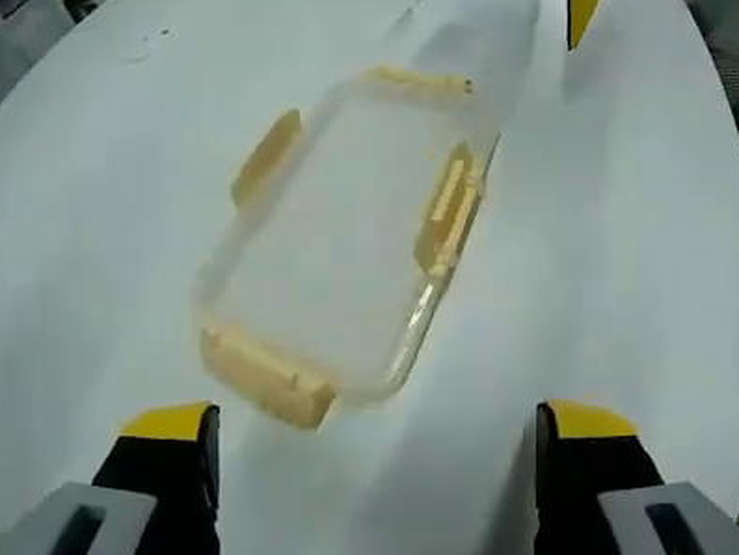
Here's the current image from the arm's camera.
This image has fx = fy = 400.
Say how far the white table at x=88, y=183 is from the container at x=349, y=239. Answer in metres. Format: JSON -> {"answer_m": 0.247}
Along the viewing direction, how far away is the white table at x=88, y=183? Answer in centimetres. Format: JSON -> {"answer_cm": 26.4}
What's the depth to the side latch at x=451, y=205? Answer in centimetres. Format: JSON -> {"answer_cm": 15.3}
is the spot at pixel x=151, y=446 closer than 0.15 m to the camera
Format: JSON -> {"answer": true}
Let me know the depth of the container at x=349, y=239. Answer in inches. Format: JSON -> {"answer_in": 7.4}
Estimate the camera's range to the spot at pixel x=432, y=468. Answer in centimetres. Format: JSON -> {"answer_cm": 13.6}
